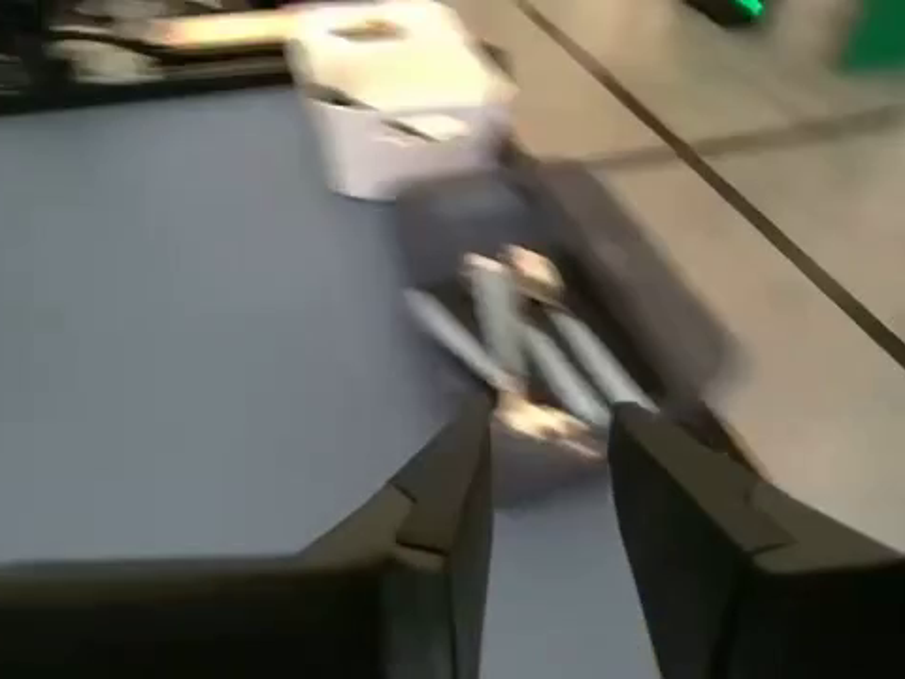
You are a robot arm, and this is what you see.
Relative to the gripper, the black bin seen at (x=649, y=264) is on the right.
The spoons seen at (x=559, y=376) is located 26.5 cm from the end effector's fingertips.
The approach depth from the fingertips to the black bin seen at (x=649, y=264) is about 24.9 cm.
